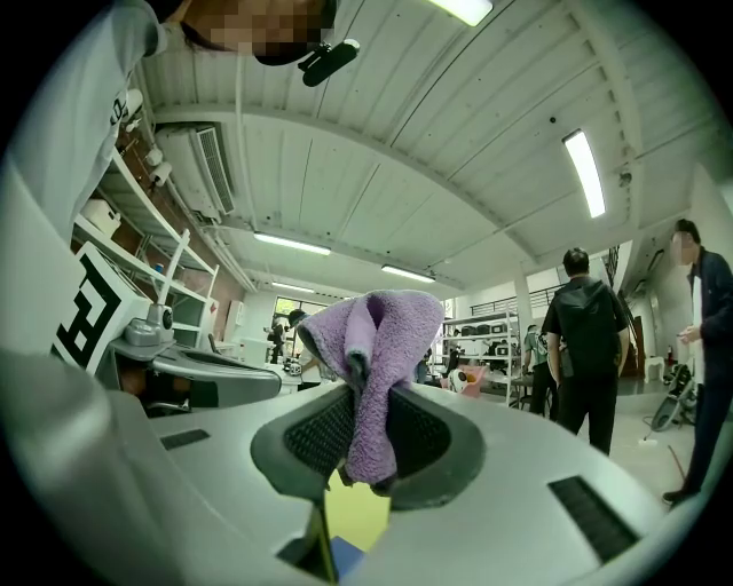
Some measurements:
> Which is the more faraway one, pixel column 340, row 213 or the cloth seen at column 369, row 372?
pixel column 340, row 213
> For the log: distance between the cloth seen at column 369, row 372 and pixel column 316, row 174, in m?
2.49
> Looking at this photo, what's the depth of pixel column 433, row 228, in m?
2.66
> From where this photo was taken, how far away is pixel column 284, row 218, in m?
2.68
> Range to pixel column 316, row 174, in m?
1.88
